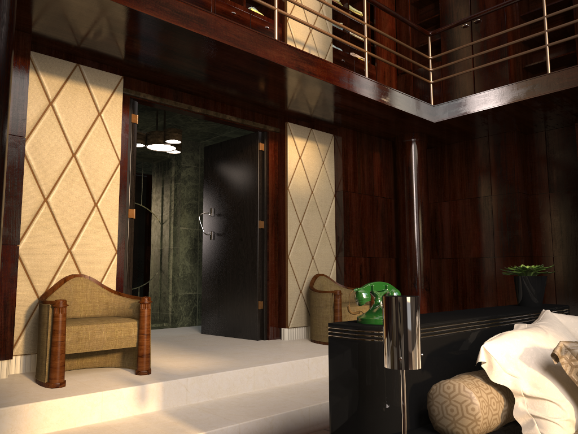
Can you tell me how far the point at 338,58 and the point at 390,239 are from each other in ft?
6.21

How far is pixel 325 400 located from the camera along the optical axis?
8.88 ft

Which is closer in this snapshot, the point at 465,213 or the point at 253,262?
the point at 253,262

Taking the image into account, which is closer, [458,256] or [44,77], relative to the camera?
[44,77]

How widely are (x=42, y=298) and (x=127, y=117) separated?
1415 mm

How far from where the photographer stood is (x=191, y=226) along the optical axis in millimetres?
5463

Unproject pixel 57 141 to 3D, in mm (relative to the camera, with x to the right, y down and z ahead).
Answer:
(-1398, -456, 3027)

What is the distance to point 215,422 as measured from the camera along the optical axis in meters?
2.32

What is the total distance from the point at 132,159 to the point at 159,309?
2419mm

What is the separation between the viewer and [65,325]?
2.49 m

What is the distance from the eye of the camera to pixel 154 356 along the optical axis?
335cm

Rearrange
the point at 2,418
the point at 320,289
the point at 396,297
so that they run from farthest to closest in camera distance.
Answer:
the point at 320,289 > the point at 2,418 > the point at 396,297

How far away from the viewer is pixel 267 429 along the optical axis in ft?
7.90

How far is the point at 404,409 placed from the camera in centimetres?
127

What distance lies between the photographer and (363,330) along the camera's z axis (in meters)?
1.51

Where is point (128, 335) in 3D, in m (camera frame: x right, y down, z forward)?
(-0.88, 0.65, 2.74)

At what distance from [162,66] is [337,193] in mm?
2028

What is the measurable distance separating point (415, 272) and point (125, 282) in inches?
107

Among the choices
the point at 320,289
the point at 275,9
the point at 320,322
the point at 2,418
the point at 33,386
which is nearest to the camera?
the point at 2,418

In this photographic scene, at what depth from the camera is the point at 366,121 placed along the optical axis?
179 inches

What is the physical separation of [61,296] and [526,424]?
7.87ft

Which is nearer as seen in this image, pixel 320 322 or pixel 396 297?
pixel 396 297

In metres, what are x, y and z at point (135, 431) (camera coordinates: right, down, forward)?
(-0.67, 0.94, 2.19)
